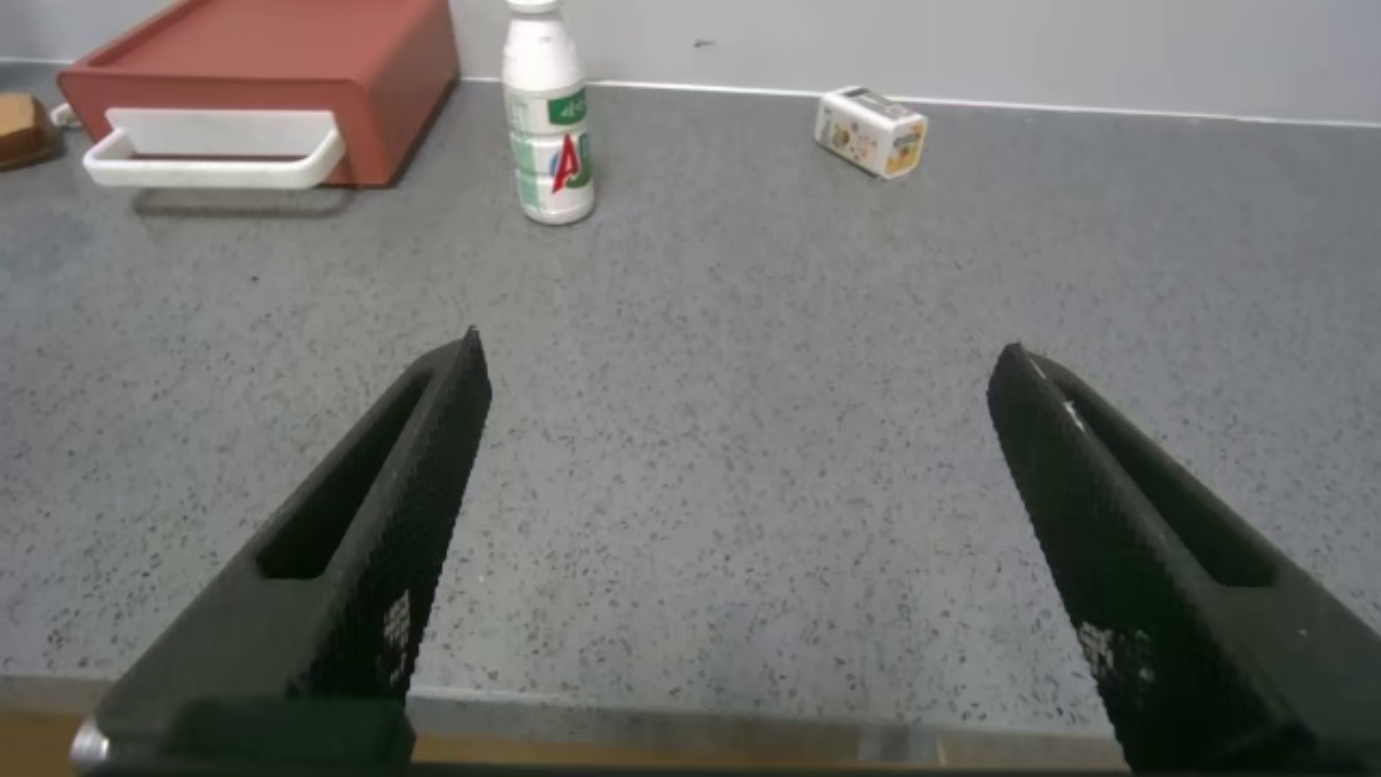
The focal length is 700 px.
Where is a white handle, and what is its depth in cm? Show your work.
Location: (152, 130)
Edge pixels: (93, 147), (344, 150)
Span in pixels = sqrt((344 - 93)**2 + (150 - 147)**2) = 251 px
Physical span ~ 15.6 cm
Distance from the camera = focal length * physical span / span in pixels = 700 * 15.6 / 251 = 43.5 cm
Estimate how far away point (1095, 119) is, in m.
0.626
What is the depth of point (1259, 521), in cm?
31.5
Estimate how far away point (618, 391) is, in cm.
36.4
